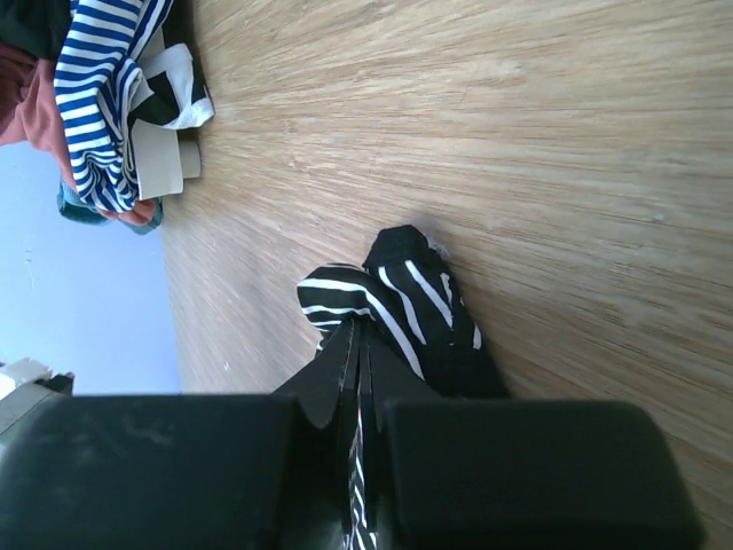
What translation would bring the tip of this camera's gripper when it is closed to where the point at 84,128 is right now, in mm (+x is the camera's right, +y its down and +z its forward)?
(-172, -108, 124)

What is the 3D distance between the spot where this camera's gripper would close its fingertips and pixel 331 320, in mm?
13

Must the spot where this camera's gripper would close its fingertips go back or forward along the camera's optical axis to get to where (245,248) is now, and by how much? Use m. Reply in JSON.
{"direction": "forward", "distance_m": 0.145}

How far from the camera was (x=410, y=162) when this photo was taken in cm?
13.4

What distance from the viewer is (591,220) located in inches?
3.49

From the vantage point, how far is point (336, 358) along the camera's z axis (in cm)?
10.4

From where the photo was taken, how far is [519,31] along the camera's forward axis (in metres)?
0.10

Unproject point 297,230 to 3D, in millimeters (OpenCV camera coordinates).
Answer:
(-34, -21, 216)

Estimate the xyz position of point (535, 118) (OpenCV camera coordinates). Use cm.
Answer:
(3.6, -3.3, 9.6)

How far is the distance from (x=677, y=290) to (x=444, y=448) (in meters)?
0.07

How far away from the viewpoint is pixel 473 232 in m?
0.12

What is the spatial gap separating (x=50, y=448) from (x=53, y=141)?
1.152 ft

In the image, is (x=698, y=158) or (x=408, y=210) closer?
(x=698, y=158)

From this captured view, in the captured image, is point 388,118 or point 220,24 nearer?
point 388,118

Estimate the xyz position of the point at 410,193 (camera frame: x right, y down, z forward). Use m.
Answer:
(0.013, -0.025, 0.137)

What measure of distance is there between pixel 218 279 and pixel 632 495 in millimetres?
378

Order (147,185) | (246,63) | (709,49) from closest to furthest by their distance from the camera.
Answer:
1. (709,49)
2. (246,63)
3. (147,185)

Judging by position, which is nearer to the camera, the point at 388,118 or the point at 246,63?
the point at 388,118

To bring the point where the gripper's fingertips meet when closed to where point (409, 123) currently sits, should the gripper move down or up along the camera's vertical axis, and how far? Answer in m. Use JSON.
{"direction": "up", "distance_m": 0.062}

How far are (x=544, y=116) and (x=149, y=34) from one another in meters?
0.29

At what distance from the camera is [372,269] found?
128 mm

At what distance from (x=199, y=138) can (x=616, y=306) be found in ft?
1.11

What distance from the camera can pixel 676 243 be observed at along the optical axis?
0.08 metres

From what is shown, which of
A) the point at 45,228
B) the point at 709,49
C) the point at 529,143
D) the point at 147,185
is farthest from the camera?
the point at 45,228

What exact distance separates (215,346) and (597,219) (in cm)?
40.1

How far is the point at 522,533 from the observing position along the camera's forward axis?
0.093ft

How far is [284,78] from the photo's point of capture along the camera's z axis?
7.88 inches
